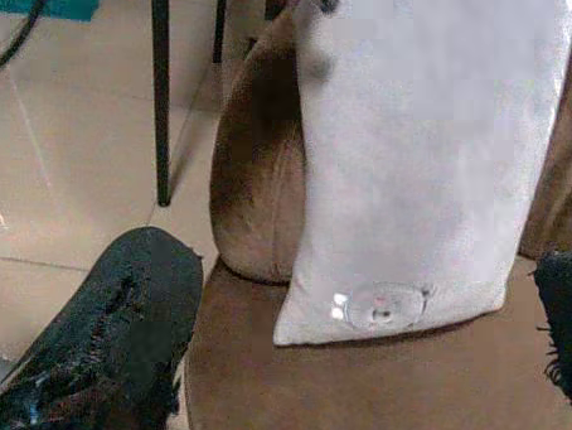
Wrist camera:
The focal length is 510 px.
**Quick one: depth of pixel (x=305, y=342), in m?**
Close to 0.53 metres.

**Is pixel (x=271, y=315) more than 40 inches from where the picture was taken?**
no

